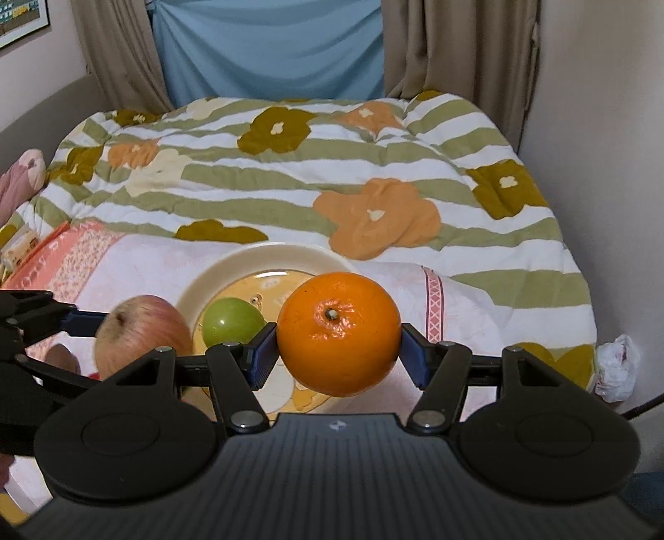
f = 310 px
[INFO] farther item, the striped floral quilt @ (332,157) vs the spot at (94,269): the striped floral quilt @ (332,157)
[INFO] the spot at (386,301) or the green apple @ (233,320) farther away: the green apple @ (233,320)
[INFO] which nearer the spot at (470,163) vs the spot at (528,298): the spot at (528,298)
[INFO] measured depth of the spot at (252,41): 1142 mm
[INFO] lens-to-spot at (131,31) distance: 917 mm
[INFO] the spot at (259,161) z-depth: 825 mm
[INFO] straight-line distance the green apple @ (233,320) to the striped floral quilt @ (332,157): 615 mm
